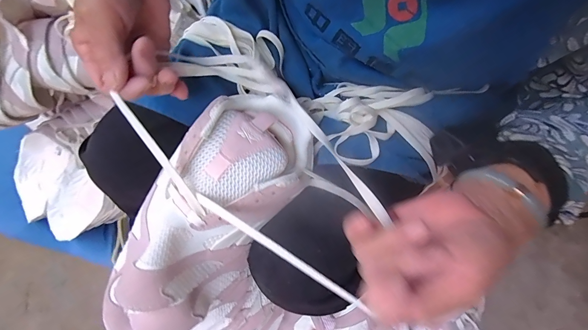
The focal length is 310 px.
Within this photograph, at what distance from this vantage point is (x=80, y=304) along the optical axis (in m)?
0.718

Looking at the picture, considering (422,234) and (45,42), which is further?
(45,42)

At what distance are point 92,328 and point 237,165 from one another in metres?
0.697

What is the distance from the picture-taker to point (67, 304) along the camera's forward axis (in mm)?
719

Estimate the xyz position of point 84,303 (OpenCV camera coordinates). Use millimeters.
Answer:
(-481, 319, 719)

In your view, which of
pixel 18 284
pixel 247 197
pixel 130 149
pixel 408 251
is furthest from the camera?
pixel 18 284

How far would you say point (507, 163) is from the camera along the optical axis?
0.251m

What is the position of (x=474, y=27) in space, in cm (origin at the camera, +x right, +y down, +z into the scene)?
(14.0, -10.6, 24.2)

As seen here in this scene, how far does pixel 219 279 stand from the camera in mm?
319

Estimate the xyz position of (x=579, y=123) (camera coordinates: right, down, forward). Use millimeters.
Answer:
(241, -35, 265)

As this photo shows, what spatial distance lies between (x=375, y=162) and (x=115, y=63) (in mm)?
244

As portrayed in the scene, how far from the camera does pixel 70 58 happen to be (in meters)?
0.547

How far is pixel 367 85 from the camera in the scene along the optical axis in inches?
14.26

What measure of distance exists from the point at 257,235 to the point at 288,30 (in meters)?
0.257

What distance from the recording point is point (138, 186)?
36.6 cm

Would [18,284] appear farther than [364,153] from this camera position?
Yes

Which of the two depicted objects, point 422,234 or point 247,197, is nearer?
point 422,234

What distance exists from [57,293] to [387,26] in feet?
2.871

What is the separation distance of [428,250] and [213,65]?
0.835 feet

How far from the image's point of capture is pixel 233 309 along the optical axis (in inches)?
13.74

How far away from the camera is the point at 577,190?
243 mm

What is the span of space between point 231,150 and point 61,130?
1.772 ft

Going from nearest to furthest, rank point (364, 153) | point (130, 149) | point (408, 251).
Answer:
point (408, 251) → point (364, 153) → point (130, 149)
